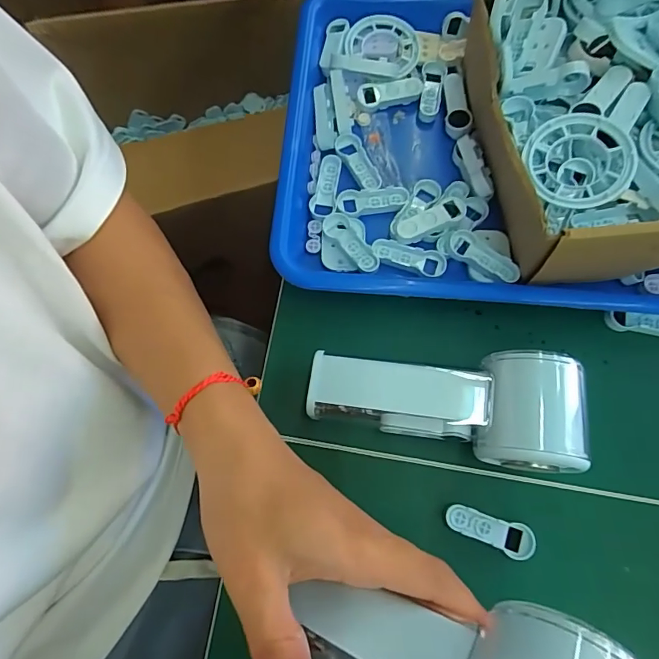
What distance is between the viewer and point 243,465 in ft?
0.660

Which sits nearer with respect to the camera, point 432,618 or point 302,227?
point 432,618

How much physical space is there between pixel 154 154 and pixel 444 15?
0.416 metres

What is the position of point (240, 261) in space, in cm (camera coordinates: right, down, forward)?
(-11.2, -8.5, 57.8)

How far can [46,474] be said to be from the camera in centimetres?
22.8

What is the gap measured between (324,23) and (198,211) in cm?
24.7

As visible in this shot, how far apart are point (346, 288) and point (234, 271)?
1.084ft

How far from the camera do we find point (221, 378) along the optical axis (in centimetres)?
22.6

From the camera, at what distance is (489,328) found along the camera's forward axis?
30.7 centimetres

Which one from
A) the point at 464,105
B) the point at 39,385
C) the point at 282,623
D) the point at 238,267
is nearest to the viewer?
the point at 282,623

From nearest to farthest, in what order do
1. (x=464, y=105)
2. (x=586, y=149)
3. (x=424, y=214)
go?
(x=586, y=149) → (x=424, y=214) → (x=464, y=105)

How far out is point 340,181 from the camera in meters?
0.329

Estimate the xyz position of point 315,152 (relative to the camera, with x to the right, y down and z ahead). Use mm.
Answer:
(-10, -128, 333)

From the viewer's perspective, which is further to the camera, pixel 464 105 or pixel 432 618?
pixel 464 105

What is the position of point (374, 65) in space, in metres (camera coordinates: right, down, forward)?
(0.032, -0.190, 0.333)

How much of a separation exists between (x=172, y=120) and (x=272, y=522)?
798 millimetres

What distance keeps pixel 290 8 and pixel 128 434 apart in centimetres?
69.0

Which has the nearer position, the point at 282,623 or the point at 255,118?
the point at 282,623

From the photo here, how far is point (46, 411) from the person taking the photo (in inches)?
8.87

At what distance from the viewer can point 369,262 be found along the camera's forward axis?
0.995ft

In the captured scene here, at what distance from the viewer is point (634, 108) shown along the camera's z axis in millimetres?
261

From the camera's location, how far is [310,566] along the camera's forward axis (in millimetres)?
184

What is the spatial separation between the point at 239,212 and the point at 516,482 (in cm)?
40.6
